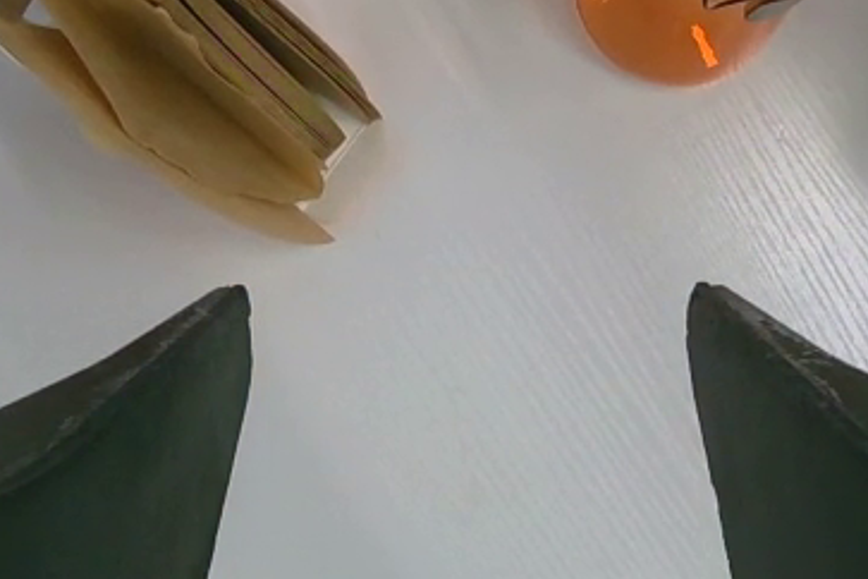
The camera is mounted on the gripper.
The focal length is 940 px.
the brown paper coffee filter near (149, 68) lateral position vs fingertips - 103 mm to the left
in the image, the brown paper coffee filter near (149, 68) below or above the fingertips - above
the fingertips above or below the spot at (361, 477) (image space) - above
